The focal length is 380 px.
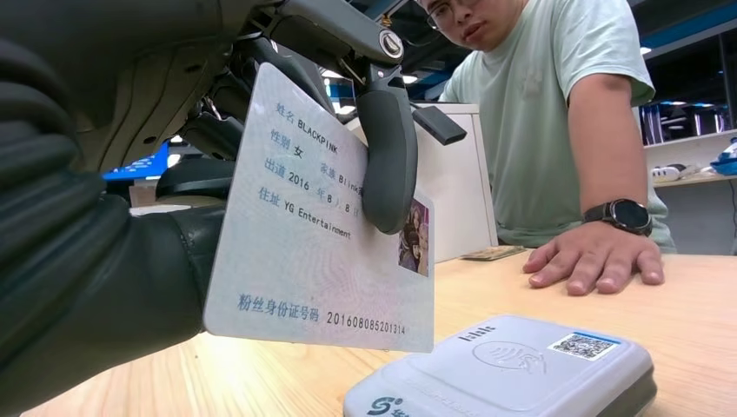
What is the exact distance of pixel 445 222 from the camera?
0.559 meters

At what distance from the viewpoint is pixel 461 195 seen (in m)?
0.576

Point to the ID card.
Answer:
(314, 234)

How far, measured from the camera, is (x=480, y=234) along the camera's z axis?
590 millimetres

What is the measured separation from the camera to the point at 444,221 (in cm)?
55.8

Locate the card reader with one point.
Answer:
(512, 370)

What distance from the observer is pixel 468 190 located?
58.3 cm
